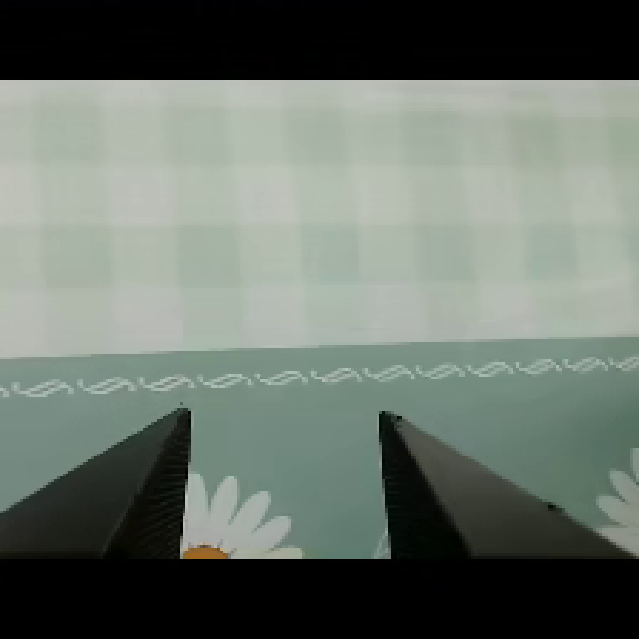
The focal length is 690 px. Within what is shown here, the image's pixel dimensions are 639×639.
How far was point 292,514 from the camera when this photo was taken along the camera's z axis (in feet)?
1.333

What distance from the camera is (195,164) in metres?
0.430

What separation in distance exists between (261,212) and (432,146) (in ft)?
0.421

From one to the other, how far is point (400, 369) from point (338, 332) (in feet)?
0.153

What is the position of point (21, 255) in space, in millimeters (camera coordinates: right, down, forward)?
(-161, -44, 400)

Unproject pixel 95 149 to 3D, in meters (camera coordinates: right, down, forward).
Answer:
(-0.123, -0.111, 0.419)

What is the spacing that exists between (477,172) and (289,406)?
0.207 m

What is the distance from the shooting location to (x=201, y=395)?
1.338ft

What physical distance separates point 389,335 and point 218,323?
0.109 metres

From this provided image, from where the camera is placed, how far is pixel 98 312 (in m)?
0.404

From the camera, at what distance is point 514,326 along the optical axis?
0.455 metres

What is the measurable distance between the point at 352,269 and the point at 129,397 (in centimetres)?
15.9

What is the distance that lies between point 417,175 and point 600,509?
0.249 meters

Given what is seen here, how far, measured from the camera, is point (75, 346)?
39.8 centimetres

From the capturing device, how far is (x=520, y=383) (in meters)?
0.449

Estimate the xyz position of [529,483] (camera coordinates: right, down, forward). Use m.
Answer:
(0.148, 0.098, 0.438)

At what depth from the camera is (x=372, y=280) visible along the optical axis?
1.445ft

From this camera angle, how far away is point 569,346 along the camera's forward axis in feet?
1.510
